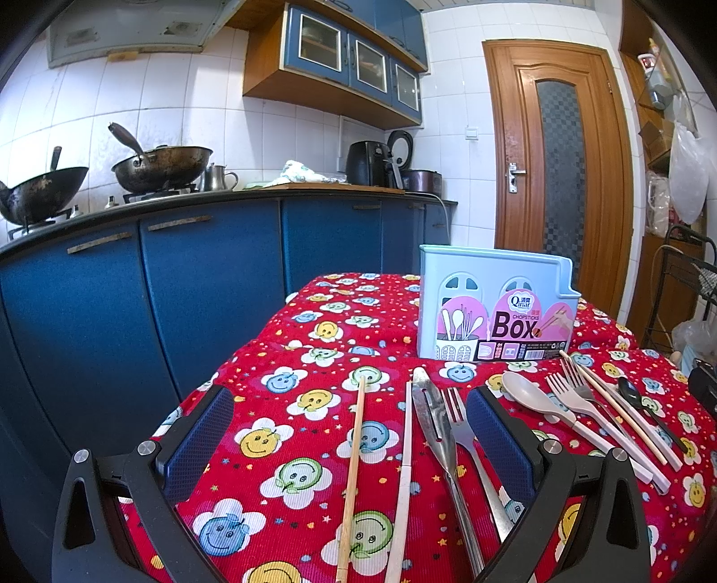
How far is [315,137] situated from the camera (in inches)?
50.25

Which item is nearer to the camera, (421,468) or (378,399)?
(421,468)

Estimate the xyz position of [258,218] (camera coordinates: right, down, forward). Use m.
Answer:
(-0.241, -0.228, 0.655)

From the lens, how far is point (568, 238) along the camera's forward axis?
1.151 metres

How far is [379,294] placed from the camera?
1.491 ft

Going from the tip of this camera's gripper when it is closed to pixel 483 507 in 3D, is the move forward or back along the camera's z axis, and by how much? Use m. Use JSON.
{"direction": "back", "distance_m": 0.021}

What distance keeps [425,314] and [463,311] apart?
0.039 metres

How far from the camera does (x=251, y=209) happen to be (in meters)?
0.632

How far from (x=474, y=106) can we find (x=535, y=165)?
522 mm

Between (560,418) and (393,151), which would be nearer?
(560,418)

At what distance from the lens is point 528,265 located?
0.226 metres

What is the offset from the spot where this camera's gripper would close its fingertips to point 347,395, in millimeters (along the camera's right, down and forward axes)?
(-3, 36, 85)

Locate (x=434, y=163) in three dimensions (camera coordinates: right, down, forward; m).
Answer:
(0.523, -0.919, 1.555)

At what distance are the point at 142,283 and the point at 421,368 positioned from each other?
0.569 meters

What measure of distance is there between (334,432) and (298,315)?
219 millimetres

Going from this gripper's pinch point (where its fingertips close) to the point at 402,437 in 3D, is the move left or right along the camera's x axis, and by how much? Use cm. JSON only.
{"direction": "right", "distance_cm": 3.4}

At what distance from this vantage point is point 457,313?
0.821 feet

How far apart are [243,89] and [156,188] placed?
2.339ft

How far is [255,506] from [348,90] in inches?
55.68

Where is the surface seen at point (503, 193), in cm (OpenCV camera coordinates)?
(86.5, -64.7, 131.9)

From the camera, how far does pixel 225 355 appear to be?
2.204ft

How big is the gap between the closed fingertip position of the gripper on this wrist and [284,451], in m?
0.080

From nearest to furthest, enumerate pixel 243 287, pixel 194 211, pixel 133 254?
pixel 133 254, pixel 194 211, pixel 243 287

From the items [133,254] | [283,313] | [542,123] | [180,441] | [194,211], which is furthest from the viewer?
[542,123]

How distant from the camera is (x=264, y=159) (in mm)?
1107

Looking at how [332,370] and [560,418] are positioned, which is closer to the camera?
[560,418]

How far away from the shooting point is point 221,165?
2.886 ft
